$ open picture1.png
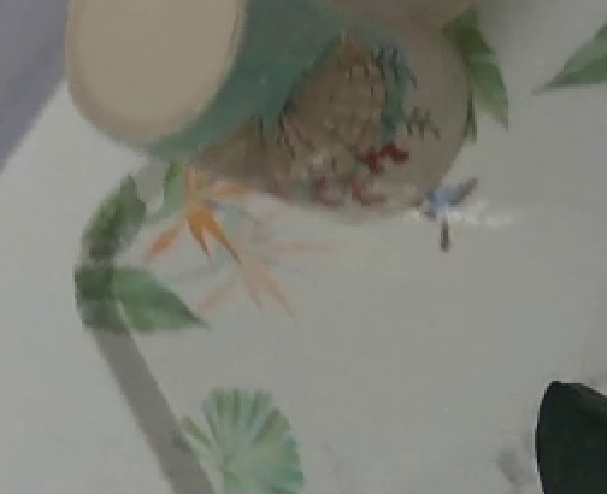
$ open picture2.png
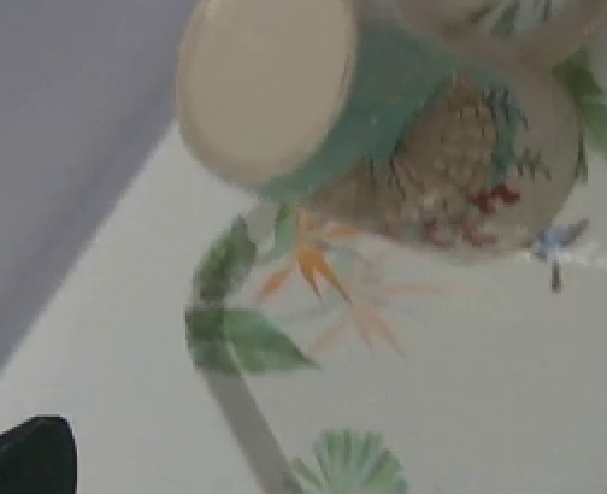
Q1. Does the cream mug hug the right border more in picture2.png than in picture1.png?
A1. Yes

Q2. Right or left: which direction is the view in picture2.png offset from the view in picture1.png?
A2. Left

